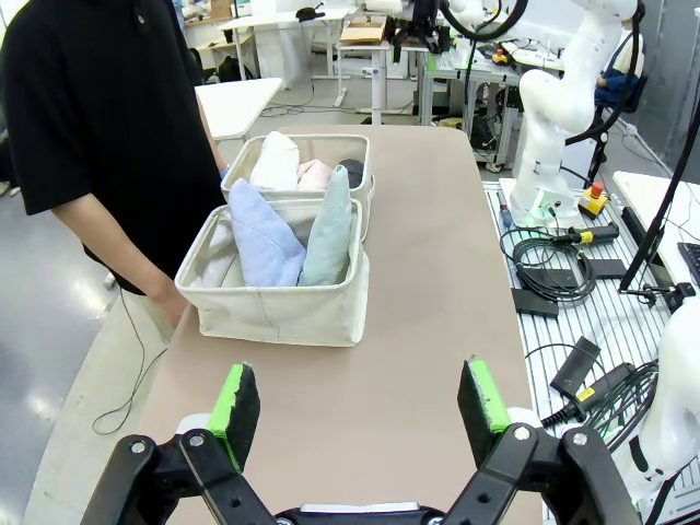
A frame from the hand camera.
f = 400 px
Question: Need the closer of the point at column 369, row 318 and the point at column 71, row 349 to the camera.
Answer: The point at column 369, row 318.

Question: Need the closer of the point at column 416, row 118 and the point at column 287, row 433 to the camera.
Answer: The point at column 287, row 433.

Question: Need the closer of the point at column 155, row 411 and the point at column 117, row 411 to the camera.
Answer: The point at column 155, row 411.

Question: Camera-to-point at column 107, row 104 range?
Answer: Approximately 0.524 m.

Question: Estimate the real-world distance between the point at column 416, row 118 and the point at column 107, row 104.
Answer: Approximately 3.074 m.

